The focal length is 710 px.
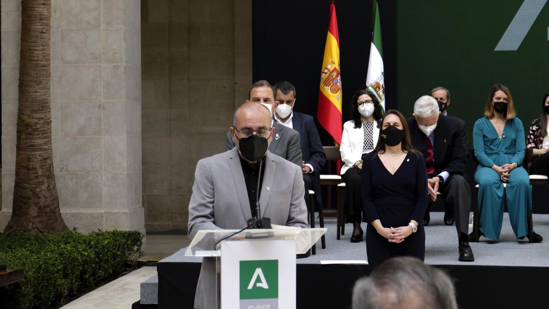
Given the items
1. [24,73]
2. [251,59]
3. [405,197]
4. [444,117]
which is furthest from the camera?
[251,59]

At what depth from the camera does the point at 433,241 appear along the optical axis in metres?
6.38

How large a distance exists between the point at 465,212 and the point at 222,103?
6259 mm

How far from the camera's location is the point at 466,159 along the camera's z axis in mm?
6113

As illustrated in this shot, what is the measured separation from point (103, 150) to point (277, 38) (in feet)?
8.52

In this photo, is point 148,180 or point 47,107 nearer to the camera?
point 47,107

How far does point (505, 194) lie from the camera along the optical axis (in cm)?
668

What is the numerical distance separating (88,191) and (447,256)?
4.40 m

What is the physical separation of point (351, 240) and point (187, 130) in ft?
17.7

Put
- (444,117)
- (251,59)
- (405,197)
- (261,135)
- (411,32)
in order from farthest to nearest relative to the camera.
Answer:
(251,59)
(411,32)
(444,117)
(405,197)
(261,135)

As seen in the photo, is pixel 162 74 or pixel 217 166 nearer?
pixel 217 166

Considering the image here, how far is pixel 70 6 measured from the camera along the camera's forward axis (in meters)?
8.20

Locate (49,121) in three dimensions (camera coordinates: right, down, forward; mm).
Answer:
(-2428, -360, 7645)

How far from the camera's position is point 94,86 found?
820 cm

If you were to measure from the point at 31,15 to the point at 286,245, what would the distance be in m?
5.88

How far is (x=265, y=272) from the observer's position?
2.70 metres

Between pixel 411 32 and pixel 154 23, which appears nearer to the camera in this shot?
pixel 411 32

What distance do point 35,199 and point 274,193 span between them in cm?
515

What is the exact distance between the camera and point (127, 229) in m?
8.15

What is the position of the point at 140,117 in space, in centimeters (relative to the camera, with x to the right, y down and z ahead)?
(-165, -45, 870)

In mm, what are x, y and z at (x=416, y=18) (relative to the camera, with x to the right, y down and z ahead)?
(1803, -1724, 9031)

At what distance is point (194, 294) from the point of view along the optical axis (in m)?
5.18

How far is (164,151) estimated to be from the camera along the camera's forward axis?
37.6ft
